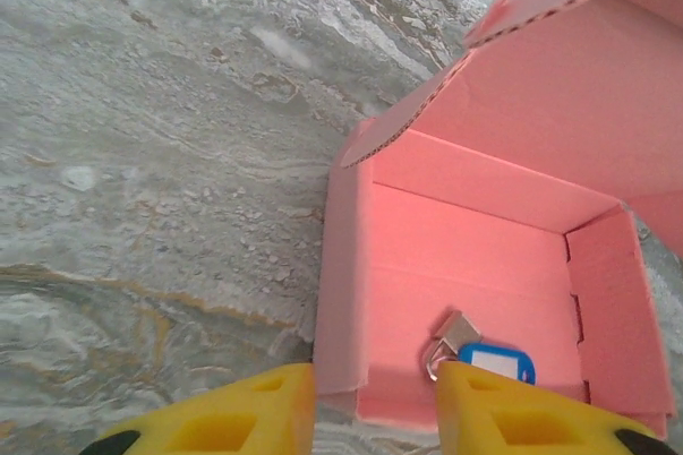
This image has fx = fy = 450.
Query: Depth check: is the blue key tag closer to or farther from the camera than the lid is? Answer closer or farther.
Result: farther
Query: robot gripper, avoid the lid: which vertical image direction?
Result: down
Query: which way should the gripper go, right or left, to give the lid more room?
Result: left
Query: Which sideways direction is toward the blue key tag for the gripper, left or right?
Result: right
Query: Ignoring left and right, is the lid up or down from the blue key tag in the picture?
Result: up
